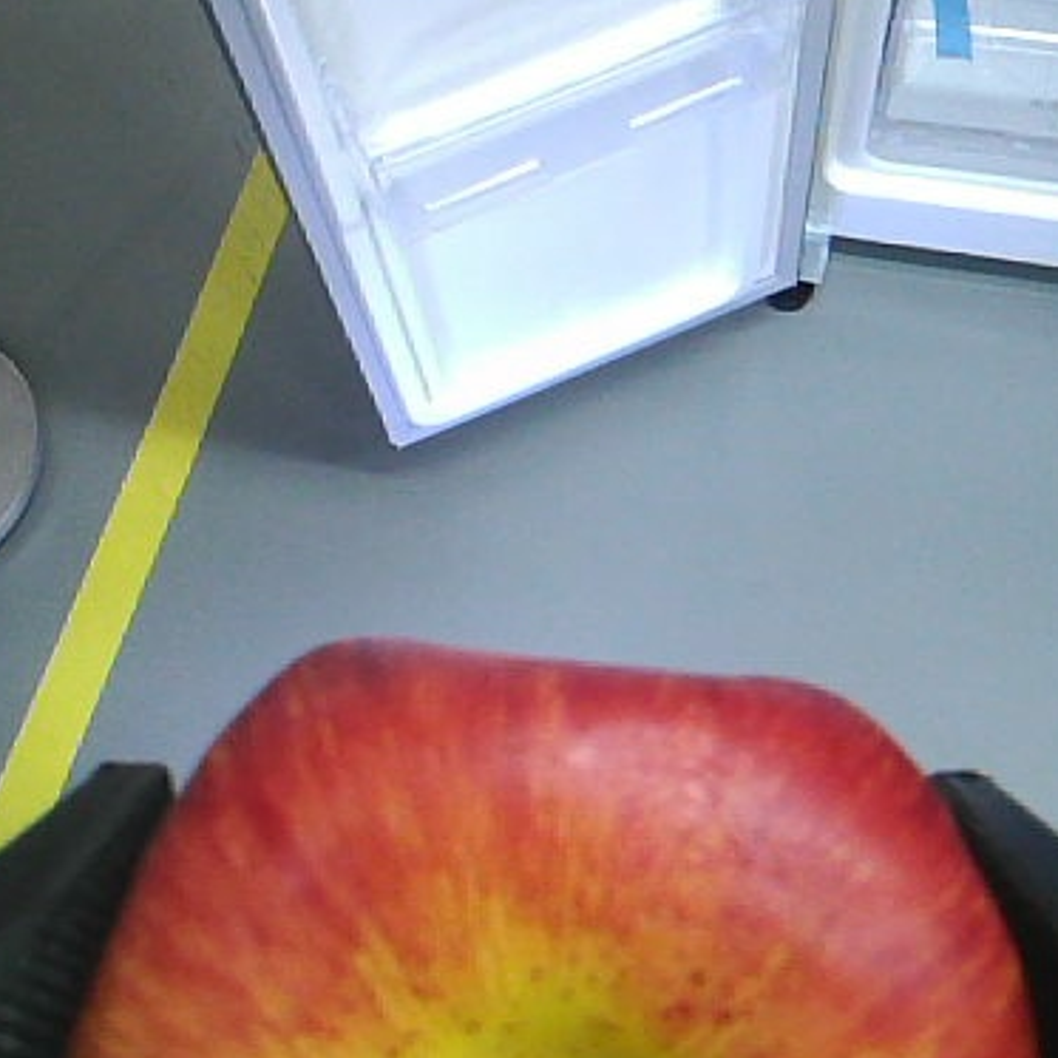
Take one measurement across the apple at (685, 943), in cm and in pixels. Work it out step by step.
Real size ≈ 5.9 cm
Edges: (112, 943), (1011, 943)
Size in the image = 1011 − 112 = 899 px
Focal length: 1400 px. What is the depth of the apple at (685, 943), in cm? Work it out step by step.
Distance from the camera = focal length × real size ÷ size in the image = 1400 × 5.9 ÷ 899 = 9.2 cm
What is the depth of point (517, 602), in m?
1.168
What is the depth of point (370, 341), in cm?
101.4
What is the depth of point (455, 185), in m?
0.860
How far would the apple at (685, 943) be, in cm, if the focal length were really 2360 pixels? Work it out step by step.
Distance from the camera = focal length × real size ÷ size in the image = 2360 × 5.9 ÷ 899 = 15.5 cm
